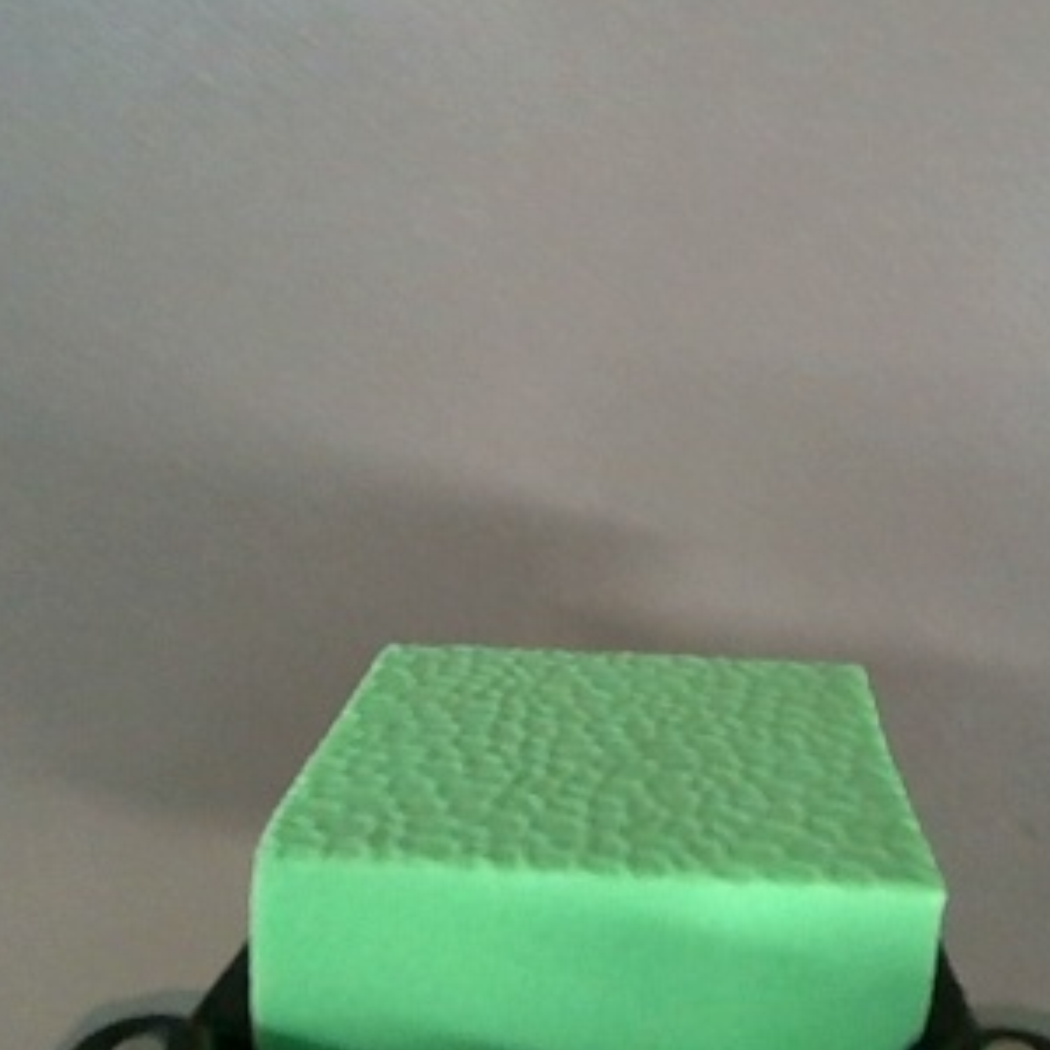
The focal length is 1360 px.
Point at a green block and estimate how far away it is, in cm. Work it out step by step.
Pixel: (593, 939)
Endpoints: (253, 964), (932, 964)
Apparent span = 932 - 253 = 679 px
Physical span ≈ 5.8 cm
Depth = focal length × physical span / apparent span = 1360 × 5.8 / 679 = 11.6 cm
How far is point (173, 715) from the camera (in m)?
0.23
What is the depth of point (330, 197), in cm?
21.7
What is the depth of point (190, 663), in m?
0.23
